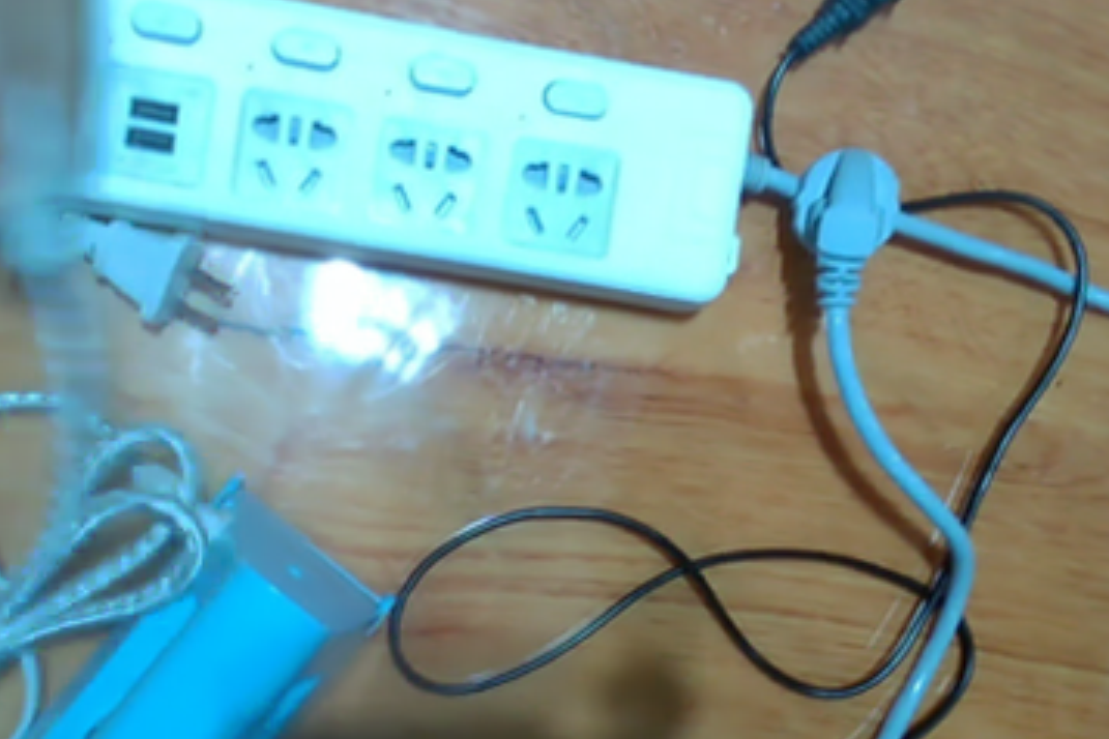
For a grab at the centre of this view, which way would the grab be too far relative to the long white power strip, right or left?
Right
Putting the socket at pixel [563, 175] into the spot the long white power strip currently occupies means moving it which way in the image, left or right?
Left
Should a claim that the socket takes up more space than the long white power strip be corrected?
Yes
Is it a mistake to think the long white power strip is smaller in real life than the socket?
Yes
